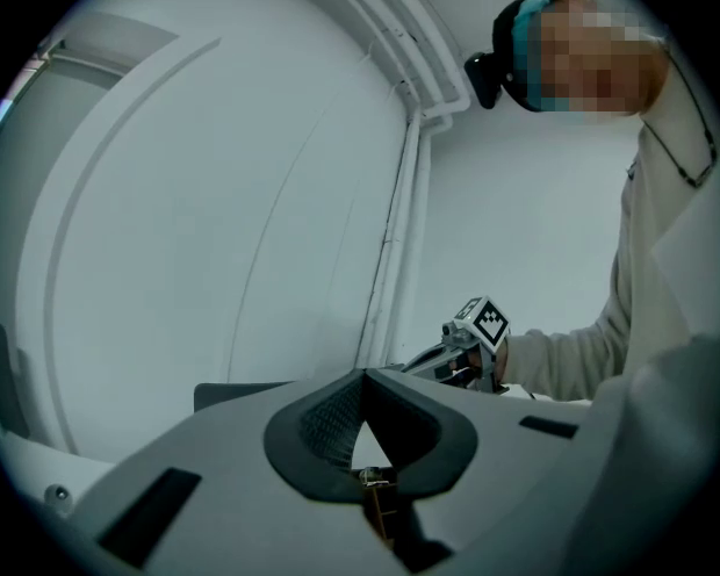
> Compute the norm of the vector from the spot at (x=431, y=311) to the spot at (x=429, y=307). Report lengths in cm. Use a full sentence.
The 3D distance between the spot at (x=431, y=311) and the spot at (x=429, y=307) comes to 3.3 cm.
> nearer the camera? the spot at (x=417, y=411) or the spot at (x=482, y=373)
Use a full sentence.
Between the spot at (x=482, y=373) and the spot at (x=417, y=411), the nearer to the camera turns out to be the spot at (x=417, y=411).
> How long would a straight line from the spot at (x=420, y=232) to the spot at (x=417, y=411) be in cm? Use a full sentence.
The actual distance between the spot at (x=420, y=232) and the spot at (x=417, y=411) is close to 102.8 cm.
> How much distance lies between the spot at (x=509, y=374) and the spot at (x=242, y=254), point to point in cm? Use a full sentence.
The straight-line distance between the spot at (x=509, y=374) and the spot at (x=242, y=254) is 60.6 cm.
